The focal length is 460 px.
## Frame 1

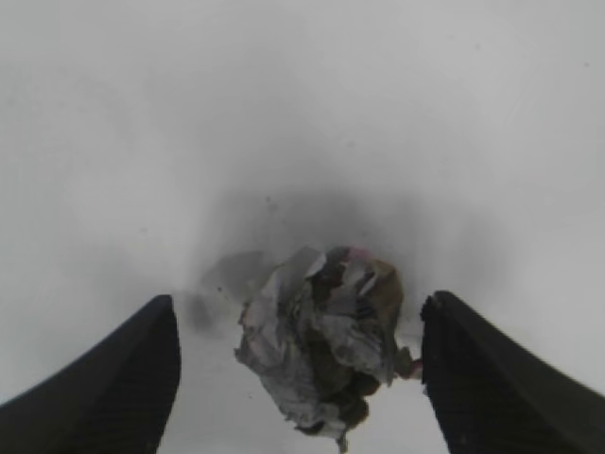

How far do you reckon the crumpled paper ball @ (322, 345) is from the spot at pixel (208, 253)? 1.5in.
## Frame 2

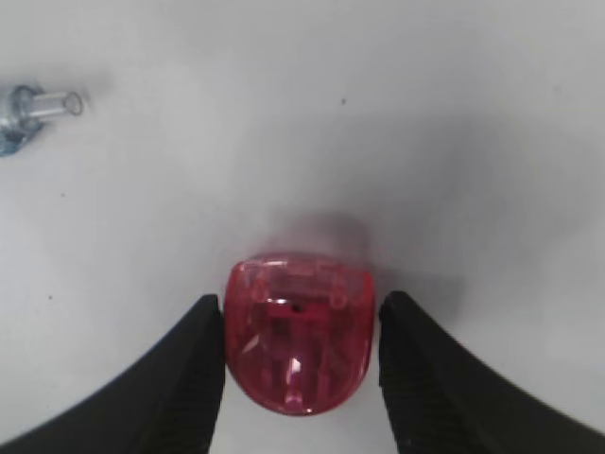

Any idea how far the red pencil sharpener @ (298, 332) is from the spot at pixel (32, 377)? 3.8in.
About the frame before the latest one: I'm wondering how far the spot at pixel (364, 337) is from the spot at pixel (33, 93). 3.9in.
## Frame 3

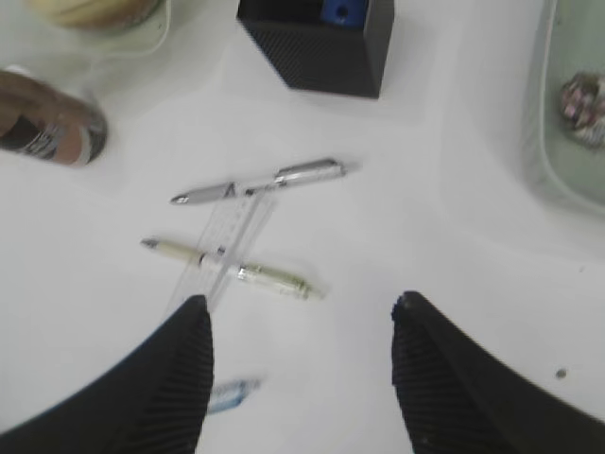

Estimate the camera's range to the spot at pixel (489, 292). 12.4in.
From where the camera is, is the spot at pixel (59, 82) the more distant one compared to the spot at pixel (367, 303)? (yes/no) Yes.
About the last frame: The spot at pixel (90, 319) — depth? 14.9in.
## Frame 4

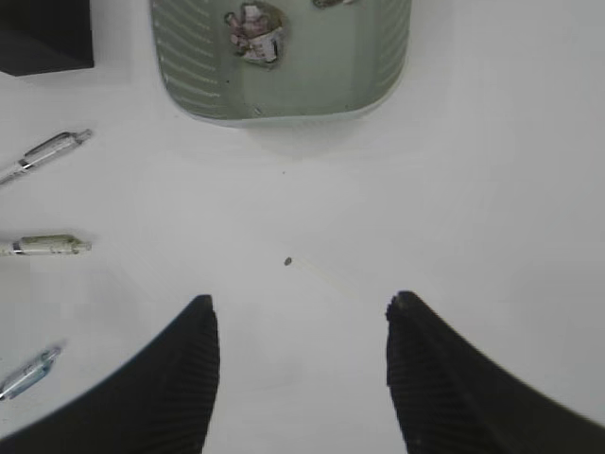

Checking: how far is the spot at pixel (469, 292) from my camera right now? 13.8in.
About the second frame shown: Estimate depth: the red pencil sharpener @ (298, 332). 4.4in.
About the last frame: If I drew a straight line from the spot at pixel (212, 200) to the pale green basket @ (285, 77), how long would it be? 4.5in.
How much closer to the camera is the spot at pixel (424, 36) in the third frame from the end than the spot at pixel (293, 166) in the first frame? 0.8in.
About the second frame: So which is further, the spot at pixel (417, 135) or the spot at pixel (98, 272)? The spot at pixel (98, 272).
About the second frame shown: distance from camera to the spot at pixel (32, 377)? 5.9in.
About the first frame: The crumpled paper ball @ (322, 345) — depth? 4.7in.
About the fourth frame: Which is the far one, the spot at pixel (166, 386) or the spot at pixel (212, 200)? The spot at pixel (212, 200).
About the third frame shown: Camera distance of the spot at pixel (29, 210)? 15.8in.
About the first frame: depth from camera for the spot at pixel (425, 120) 4.8in.
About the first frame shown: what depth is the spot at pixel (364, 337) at 4.6in.
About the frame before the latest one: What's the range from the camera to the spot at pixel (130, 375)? 3.2in.
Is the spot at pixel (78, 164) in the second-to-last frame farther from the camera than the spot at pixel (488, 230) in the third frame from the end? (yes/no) Yes.
